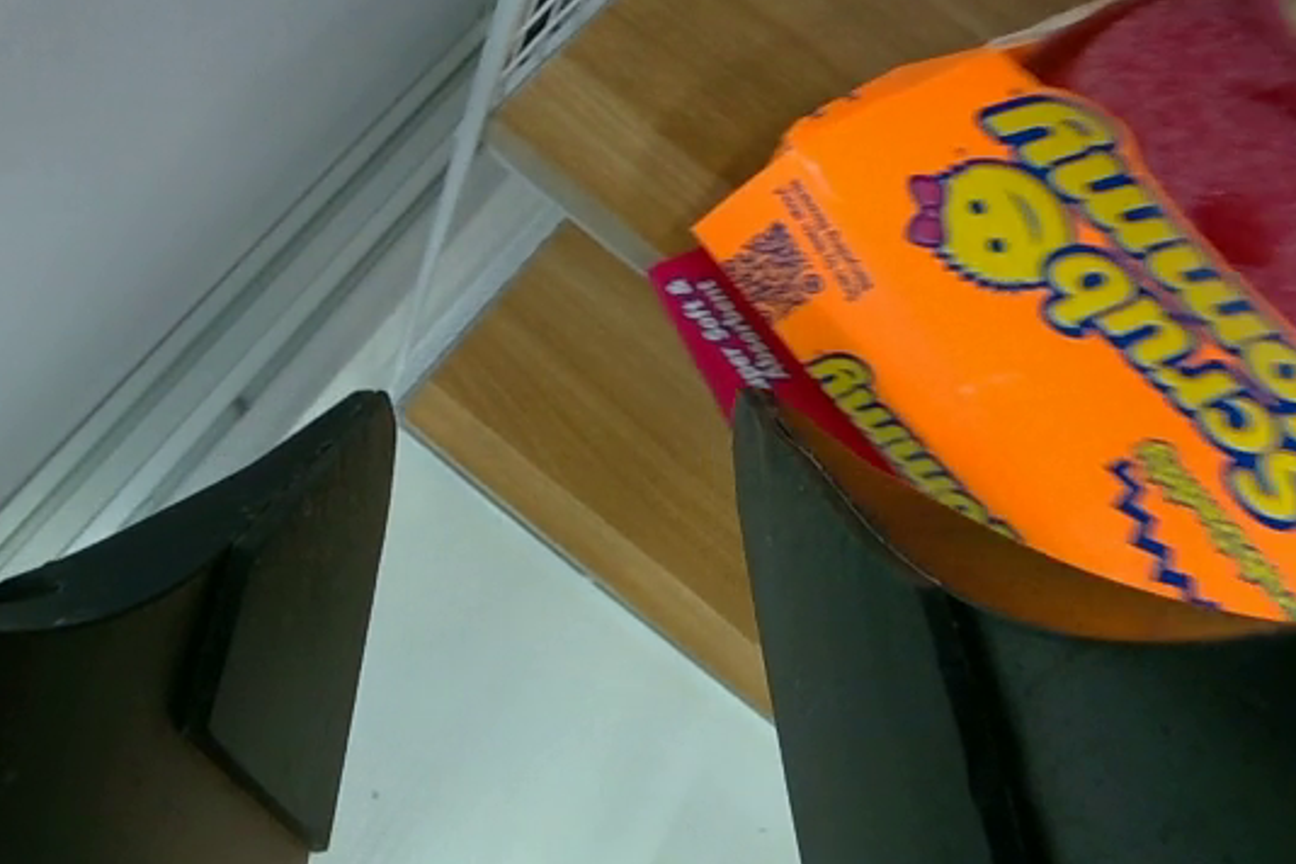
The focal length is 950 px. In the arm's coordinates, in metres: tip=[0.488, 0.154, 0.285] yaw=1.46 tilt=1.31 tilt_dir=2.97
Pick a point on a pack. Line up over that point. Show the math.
Pack: pixel (1052, 316)
Where the gripper would land: (405, 601)
Gap right in the picture ~ 0.066 m
Gap up in the picture ~ 0.010 m
Picture right, in the arm's axes = (cos(yaw), sin(yaw)) = (cos(1.46), sin(1.46)) = (0.111, 0.994)
Picture up, in the arm's axes = (-sin(yaw), cos(yaw)) = (-0.994, 0.111)
Move = gap right * picture right + gap up * picture up = 0.066 * (0.111, 0.994) + 0.010 * (-0.994, 0.111) = (-0.003, 0.067) m
Goal = tip + move = (0.488, 0.154) + (-0.003, 0.067) = (0.485, 0.221) m
Distance to move = sqrt((-0.003)**2 + 0.067**2) = 0.067 m
Lined up before moving (within 0.02 m)? 0.067 >= 0.02, so no
